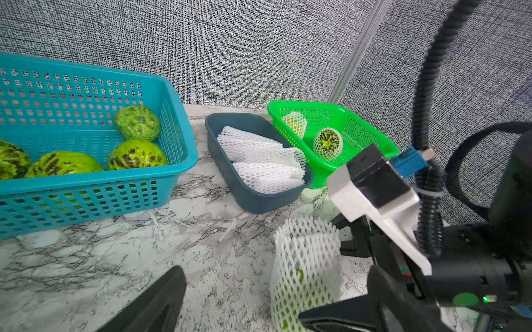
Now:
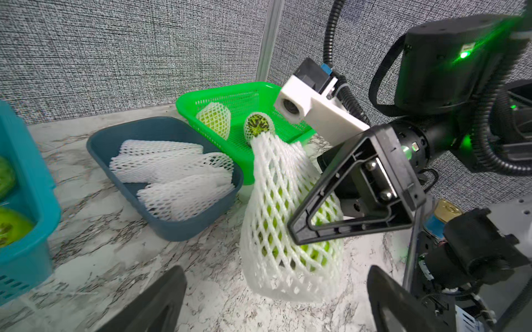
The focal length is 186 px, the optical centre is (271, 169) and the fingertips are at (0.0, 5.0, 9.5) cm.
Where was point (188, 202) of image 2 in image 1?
[268, 182]
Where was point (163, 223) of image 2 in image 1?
[250, 189]
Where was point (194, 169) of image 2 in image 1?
[275, 158]
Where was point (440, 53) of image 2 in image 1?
out of view
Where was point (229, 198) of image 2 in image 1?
[298, 191]
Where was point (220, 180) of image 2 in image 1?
[295, 174]
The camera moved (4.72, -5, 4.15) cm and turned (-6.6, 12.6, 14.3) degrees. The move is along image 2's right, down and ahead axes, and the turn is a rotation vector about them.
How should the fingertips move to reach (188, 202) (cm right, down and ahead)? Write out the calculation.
Same point in image 1: (268, 182)
Lens distortion: small
Corrected for the turn = (268, 182) rotated by (6.6, -12.6, -14.3) degrees = (227, 166)
Parallax in x = 227 - 188 = 39 px
Pixels from centre = 227 - 271 = -44 px
Depth = (focal length × move right - pixels from centre × move ahead) / parallax = (186 × 4.72 - (-44) × 4.15) / 39 = (877.92 - (-182.6)) / 39 = 1060.52 / 39 = 27.2 cm
Right of the camera = (x - centre x) × depth / focal length = (188 - 271) × 27.2 / 186 = -12.1 cm
Down from the camera = (y - centre y) × depth / focal length = (202 - 169) × 27.2 / 186 = 4.8 cm
From the fingertips = (right, down, depth) - fingertips = (-12.1, 4.8, 27.2) - (0.0, 5.0, 9.5) = (-12.1, -0.2, 17.7) cm
Would the fingertips close on that exact spot? no
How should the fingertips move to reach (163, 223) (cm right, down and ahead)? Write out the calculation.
Same point in image 1: (250, 189)
Lens distortion: small
Corrected for the turn = (250, 189) rotated by (6.6, -12.6, -14.3) degrees = (211, 178)
Parallax in x = 211 - 163 = 48 px
Pixels from centre = 211 - 271 = -60 px
Depth = (focal length × move right - pixels from centre × move ahead) / parallax = (186 × 4.72 - (-60) × 4.15) / 48 = (877.92 - (-249)) / 48 = 1126.92 / 48 = 23.5 cm
Right of the camera ≈ -13.8 cm
Down from the camera ≈ 6.4 cm
From the fingertips = (right, down, depth) - fingertips = (-13.8, 6.4, 23.5) - (0.0, 5.0, 9.5) = (-13.8, 1.4, 14.0) cm
Would the fingertips close on that exact spot? no
